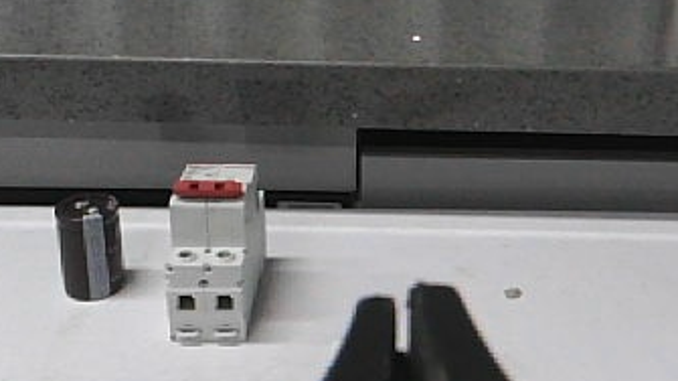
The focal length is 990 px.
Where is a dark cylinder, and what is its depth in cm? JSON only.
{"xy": [86, 215], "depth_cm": 47.5}
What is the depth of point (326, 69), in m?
0.552
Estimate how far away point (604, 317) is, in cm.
48.3
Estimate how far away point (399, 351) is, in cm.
9.8
